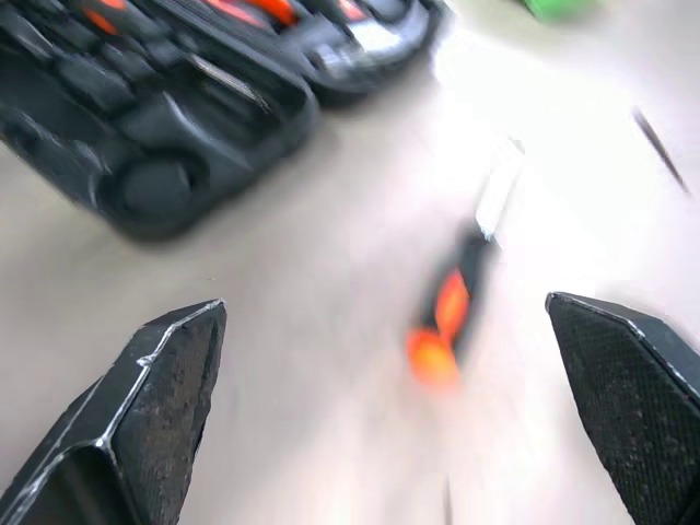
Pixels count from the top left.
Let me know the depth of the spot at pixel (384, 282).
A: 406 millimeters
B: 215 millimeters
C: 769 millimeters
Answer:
B
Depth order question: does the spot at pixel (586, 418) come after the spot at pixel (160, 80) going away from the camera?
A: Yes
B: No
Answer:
B
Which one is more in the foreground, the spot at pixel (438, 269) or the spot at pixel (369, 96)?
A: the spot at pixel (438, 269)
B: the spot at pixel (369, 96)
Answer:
A
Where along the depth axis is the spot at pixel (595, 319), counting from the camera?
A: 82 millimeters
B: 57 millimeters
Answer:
A
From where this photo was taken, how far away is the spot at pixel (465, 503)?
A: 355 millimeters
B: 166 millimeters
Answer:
B
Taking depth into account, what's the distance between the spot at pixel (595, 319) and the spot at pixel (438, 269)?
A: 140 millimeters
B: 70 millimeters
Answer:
A
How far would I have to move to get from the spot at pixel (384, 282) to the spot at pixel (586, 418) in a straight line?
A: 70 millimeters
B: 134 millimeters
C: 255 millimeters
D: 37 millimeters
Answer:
B
